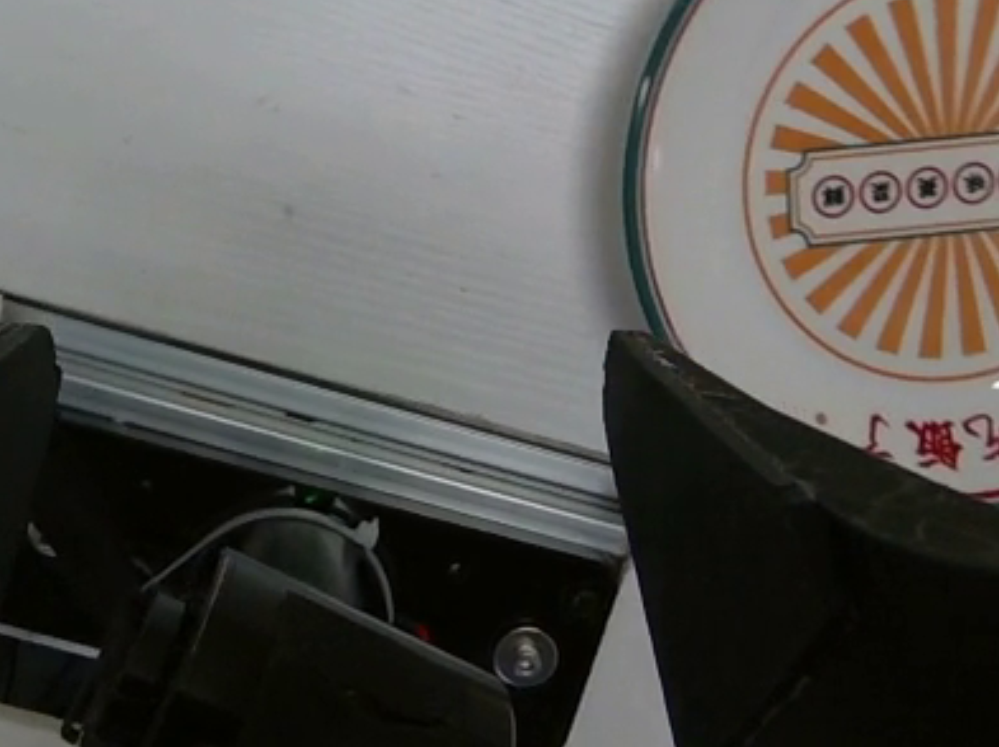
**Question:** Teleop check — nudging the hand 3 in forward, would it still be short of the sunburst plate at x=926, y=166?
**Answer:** yes

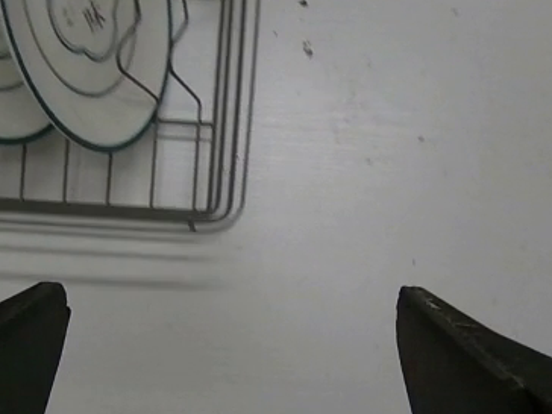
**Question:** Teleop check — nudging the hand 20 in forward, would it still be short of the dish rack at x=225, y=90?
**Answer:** no

